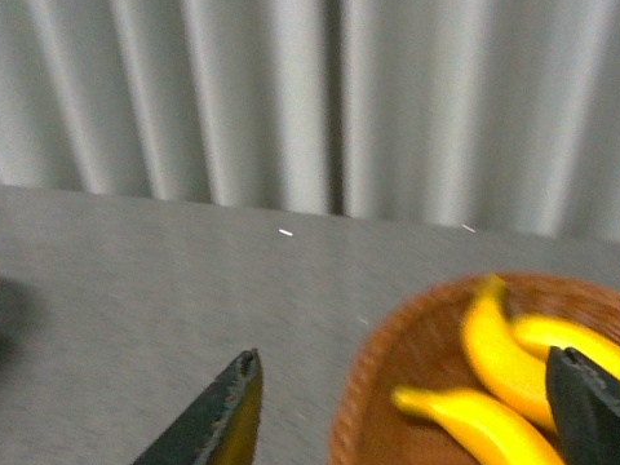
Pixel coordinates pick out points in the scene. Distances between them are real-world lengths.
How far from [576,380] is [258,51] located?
57.5 cm

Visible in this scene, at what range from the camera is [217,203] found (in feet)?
2.237

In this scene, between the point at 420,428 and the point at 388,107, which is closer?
the point at 420,428

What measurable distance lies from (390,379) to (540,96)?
0.366 m

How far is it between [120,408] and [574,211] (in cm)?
51.9

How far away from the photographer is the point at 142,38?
0.586 meters

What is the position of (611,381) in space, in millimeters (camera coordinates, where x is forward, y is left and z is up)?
(82, -51, -25)

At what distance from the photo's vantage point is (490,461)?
0.303 m

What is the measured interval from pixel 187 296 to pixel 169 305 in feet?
0.064

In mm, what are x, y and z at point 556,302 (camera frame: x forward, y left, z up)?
(392, -195, -56)

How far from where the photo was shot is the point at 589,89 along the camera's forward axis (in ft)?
1.636

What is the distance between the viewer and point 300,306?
0.489m

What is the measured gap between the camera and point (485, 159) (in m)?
0.577

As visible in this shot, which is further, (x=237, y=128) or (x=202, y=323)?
(x=237, y=128)

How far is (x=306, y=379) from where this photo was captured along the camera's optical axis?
41.0 centimetres

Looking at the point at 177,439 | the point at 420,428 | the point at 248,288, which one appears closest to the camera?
the point at 177,439

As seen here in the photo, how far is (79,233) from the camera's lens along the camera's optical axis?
24.56 inches

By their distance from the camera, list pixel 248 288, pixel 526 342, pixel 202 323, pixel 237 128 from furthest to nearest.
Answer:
pixel 237 128, pixel 248 288, pixel 202 323, pixel 526 342

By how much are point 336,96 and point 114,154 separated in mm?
311

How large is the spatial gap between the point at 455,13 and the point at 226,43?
24.6 cm

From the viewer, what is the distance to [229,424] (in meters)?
0.078

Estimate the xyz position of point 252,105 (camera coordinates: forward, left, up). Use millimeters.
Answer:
(630, 68, 153)
